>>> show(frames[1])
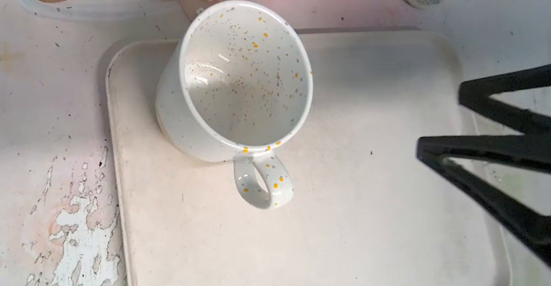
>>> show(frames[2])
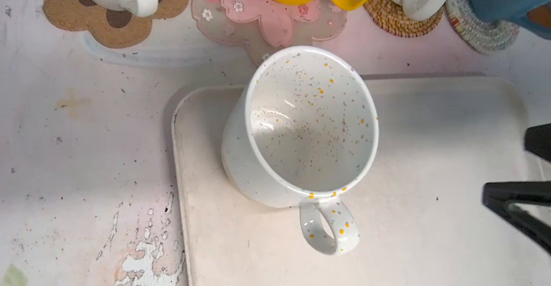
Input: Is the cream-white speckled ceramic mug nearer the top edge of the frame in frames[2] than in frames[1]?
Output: no
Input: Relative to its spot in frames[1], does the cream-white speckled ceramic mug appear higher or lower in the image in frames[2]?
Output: lower
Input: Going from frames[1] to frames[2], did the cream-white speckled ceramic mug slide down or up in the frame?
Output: down
